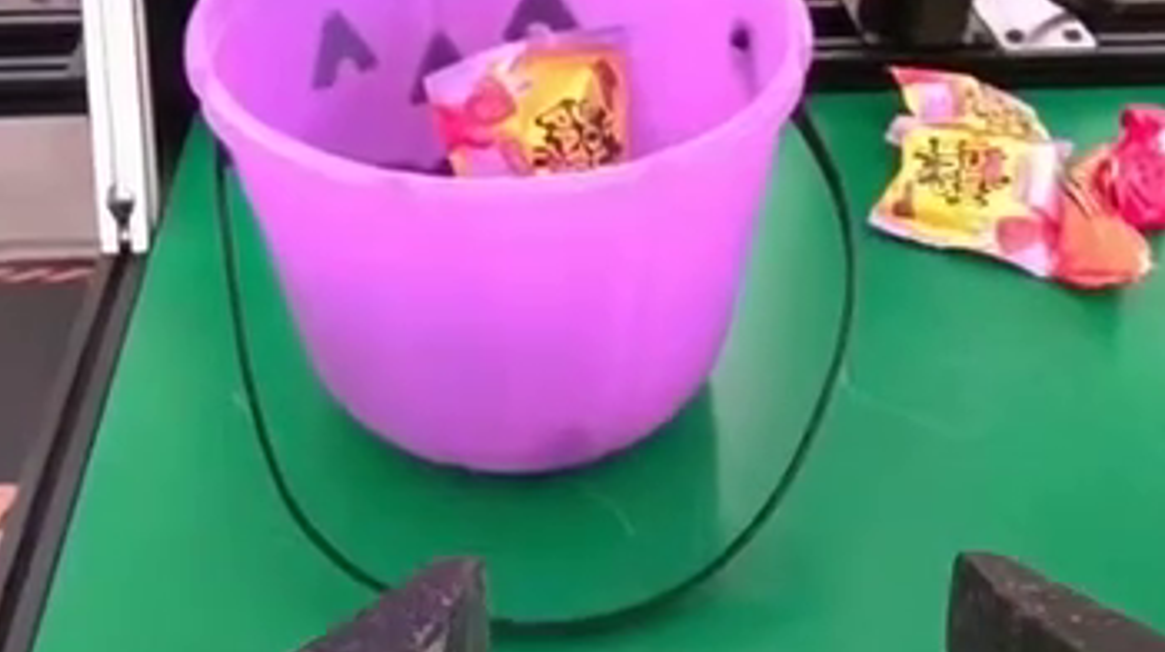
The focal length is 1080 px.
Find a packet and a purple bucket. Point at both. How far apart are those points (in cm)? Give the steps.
Packet: at (534, 101), depth ≈ 37.8 cm
Purple bucket: at (510, 304), depth ≈ 27.9 cm
Gap in the image plane ≈ 8.3 cm
Depth gap = 37.8 - 27.9 = 9.9 cm
Total distance = √(gap in the image plane² + depth gap²) = √(8.3² + 9.9²) = 12.9 cm
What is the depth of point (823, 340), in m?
0.416
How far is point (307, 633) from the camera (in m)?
0.324
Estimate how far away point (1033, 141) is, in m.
0.479
